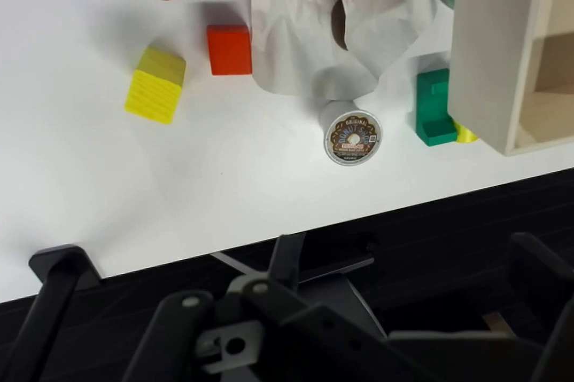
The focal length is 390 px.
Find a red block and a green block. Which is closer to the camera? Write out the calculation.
Red block: at (229, 49), depth ~ 26.3 cm
Green block: at (432, 107), depth ~ 34.8 cm
Depths: 26.3 < 34.8
Closer to the camera: red block
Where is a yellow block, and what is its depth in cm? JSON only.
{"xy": [154, 86], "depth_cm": 23.6}
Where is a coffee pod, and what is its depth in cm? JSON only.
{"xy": [353, 137], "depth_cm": 31.0}
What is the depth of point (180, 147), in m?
0.325
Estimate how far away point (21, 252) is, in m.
0.344
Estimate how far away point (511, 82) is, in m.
0.179
